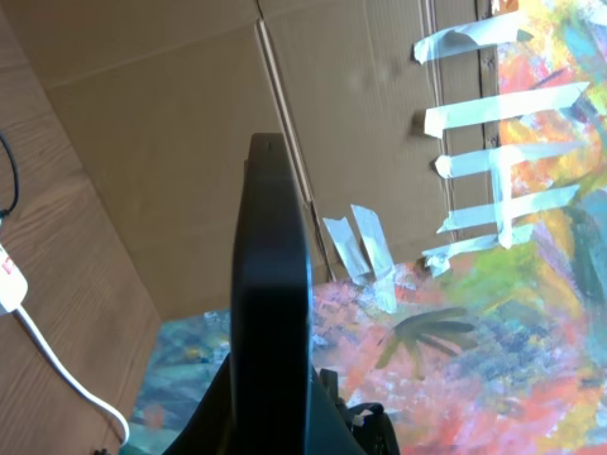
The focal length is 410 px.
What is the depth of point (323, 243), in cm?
98.8
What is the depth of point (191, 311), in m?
1.071
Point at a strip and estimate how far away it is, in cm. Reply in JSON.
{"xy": [486, 109], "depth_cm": 86.0}
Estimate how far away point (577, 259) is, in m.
1.047
